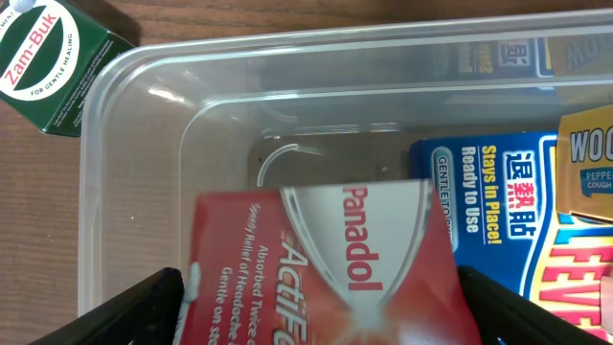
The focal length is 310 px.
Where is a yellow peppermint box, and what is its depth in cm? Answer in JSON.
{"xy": [584, 156], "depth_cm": 11.4}
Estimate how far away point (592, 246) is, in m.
0.128
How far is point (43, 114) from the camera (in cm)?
16.1
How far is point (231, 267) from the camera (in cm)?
7.8
